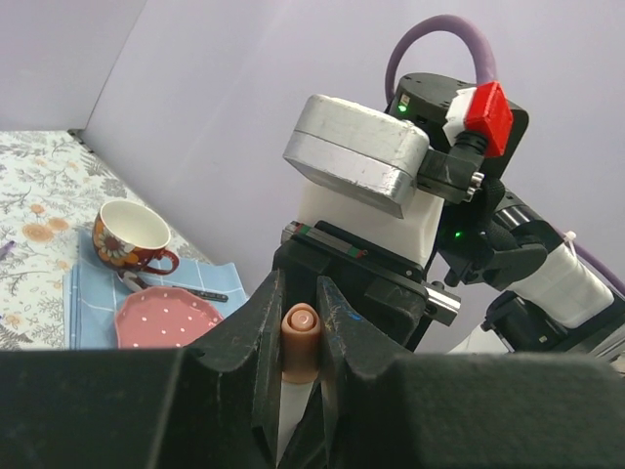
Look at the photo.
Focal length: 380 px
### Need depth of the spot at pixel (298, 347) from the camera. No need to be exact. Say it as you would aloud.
One hundred twelve millimetres

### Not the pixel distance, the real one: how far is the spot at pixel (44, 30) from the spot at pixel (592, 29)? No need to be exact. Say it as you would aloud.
Eight hundred fifty-four millimetres

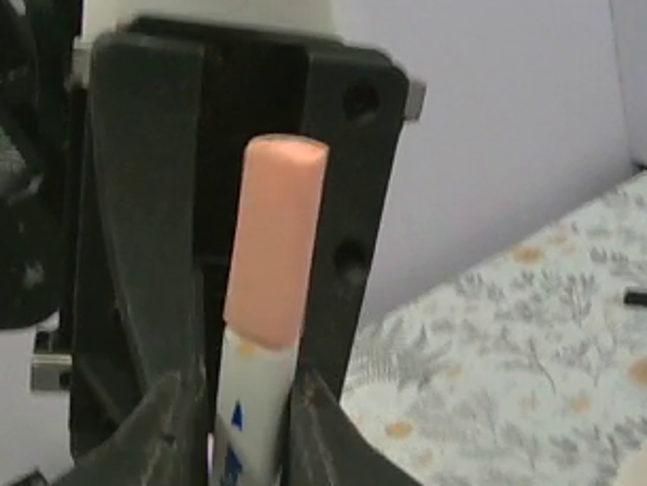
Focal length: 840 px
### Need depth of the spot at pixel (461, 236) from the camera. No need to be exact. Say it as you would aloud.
Nine hundred twenty-six millimetres

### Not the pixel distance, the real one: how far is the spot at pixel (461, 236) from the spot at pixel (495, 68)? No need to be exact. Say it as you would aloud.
One hundred seventy-nine millimetres

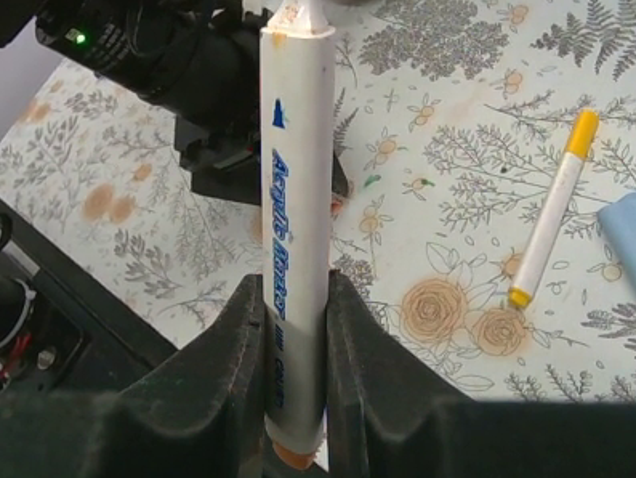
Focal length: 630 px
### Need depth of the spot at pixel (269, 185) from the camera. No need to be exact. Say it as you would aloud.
One hundred ten millimetres

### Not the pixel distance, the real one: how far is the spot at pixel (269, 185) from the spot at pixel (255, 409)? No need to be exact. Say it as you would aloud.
Thirty-eight millimetres

